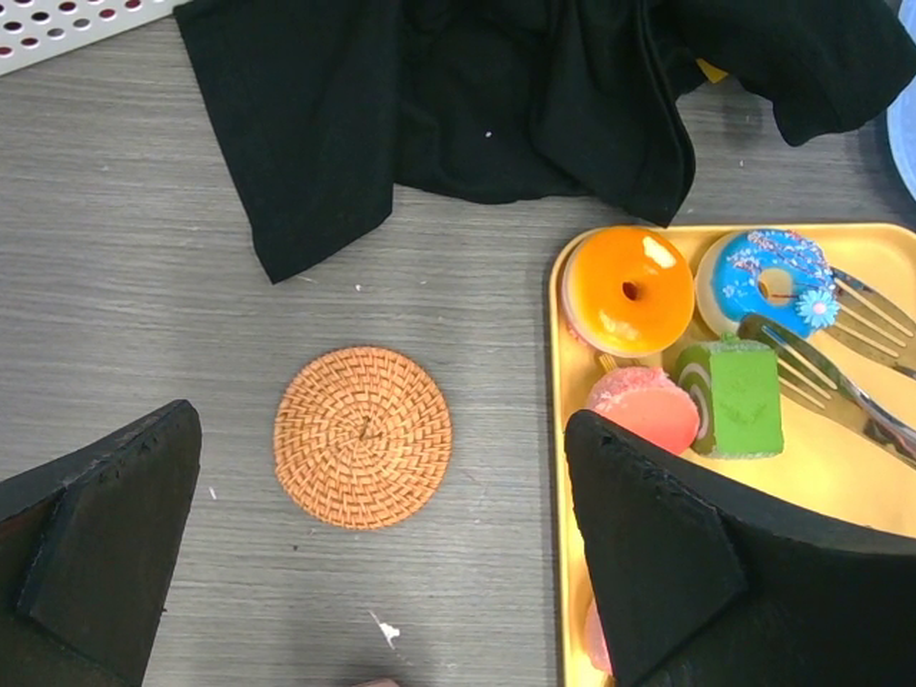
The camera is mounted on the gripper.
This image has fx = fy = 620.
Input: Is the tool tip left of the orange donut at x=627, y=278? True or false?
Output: True.
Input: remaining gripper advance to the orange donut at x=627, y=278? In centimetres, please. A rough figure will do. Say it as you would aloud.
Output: Fifteen centimetres.
